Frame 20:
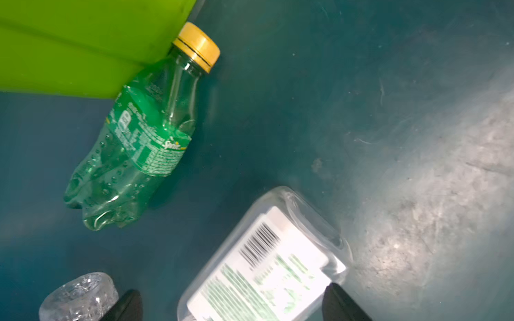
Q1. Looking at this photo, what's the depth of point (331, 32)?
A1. 0.162m.

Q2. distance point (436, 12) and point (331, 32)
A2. 0.056m.

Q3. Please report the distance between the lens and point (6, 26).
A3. 0.082m.

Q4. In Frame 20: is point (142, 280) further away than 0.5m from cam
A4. No.

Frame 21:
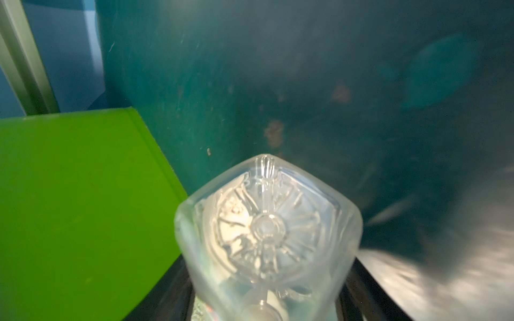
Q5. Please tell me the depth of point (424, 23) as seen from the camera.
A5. 0.056m.

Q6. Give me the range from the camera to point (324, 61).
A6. 0.077m.

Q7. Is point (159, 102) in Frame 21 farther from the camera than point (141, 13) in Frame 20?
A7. Yes.

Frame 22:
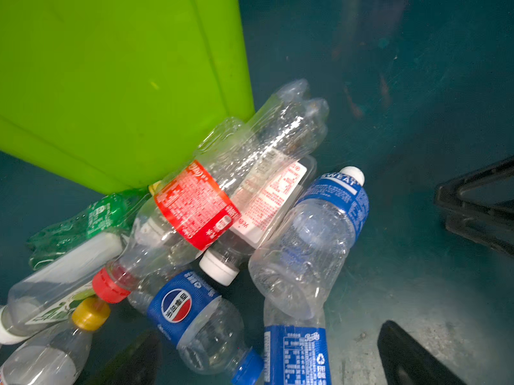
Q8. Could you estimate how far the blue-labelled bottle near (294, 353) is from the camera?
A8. 0.157m.

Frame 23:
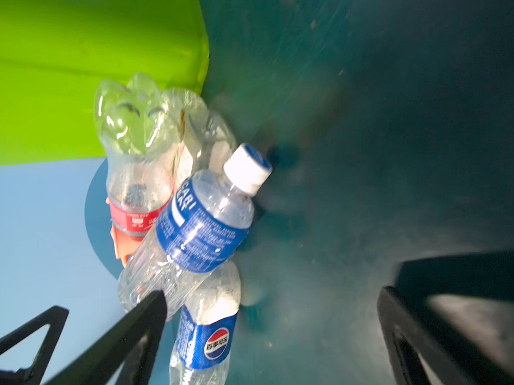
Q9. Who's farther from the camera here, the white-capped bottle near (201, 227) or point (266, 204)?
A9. Point (266, 204).

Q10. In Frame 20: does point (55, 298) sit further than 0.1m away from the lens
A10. Yes.

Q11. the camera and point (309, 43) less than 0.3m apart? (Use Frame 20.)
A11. Yes.

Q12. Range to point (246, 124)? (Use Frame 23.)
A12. 0.185m.

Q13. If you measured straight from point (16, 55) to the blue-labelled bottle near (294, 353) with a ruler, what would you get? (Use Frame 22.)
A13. 0.259m.

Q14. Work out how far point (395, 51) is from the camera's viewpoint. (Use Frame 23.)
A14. 0.082m.

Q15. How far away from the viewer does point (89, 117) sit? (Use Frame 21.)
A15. 0.199m.

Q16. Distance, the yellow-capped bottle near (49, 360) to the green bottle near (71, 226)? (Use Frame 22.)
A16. 0.122m.

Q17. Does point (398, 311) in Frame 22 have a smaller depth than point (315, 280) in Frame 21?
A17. No.

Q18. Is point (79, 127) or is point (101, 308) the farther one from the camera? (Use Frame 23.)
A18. Point (101, 308).

